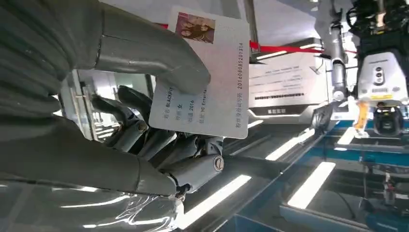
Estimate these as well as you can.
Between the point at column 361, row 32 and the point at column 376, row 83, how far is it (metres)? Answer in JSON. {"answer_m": 0.4}
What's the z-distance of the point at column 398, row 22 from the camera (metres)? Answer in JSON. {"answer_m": 1.4}
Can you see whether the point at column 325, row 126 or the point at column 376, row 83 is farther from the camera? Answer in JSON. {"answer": "point at column 325, row 126"}
